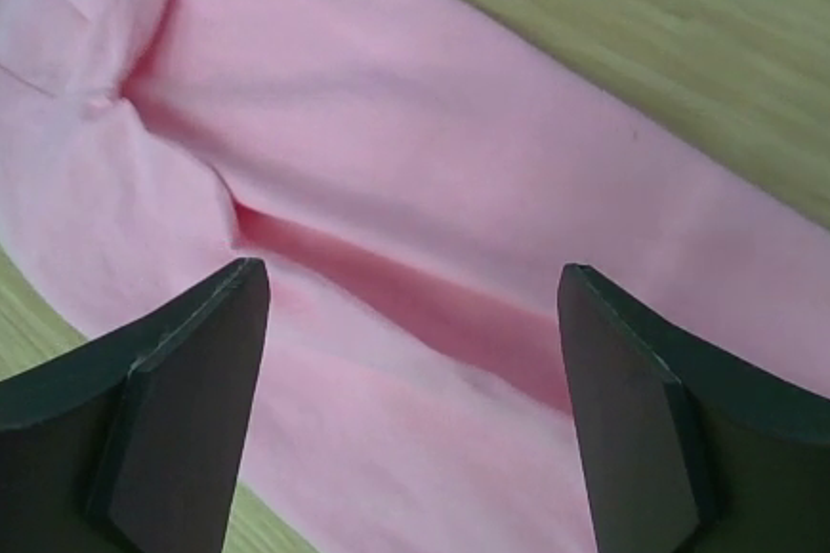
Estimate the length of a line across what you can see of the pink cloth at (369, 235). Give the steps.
Physical size: about 17.3 cm
Edges: (252, 419), (502, 29)
Size in pixels = sqrt((502 - 252)^2 + (419 - 29)^2) = 463 px
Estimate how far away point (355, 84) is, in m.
0.292
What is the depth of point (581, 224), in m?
0.254
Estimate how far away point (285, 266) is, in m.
0.275
